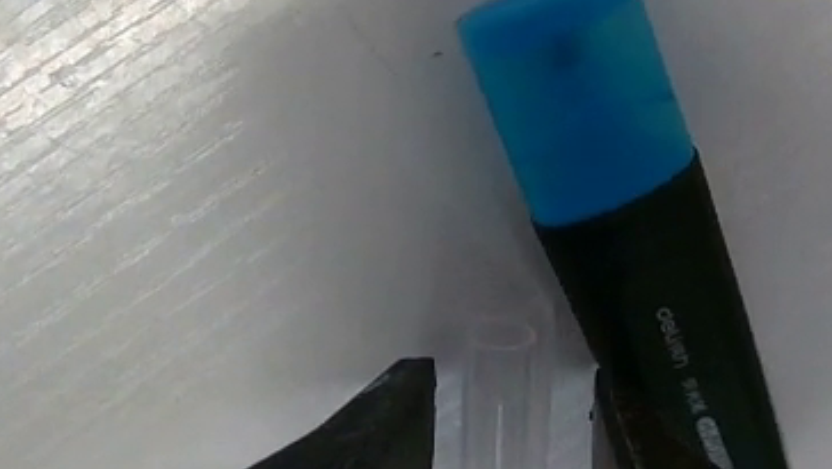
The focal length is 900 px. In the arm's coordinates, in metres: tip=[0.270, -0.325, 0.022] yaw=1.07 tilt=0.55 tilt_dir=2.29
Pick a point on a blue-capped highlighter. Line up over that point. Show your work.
Blue-capped highlighter: at (561, 49)
Going straight down, the gripper lands at: (499, 363)
Offset right in the picture ~ 0.006 m
Offset up in the picture ~ 0.055 m
Picture right, in the arm's axes = (cos(yaw), sin(yaw)) = (cos(1.07), sin(1.07)) = (0.480, 0.877)
Picture up, in the arm's axes = (-sin(yaw), cos(yaw)) = (-0.877, 0.480)
Move = offset right * picture right + offset up * picture up = 0.006 * (0.480, 0.877) + 0.055 * (-0.877, 0.480) = (-0.045, 0.032) m
Target = tip + move = (0.270, -0.325) + (-0.045, 0.032) = (0.225, -0.293) m
Distance to move = sqrt((-0.045)**2 + 0.032**2) = 0.055 m
Already lined up (within 0.02 m)? 0.055 >= 0.02, so no
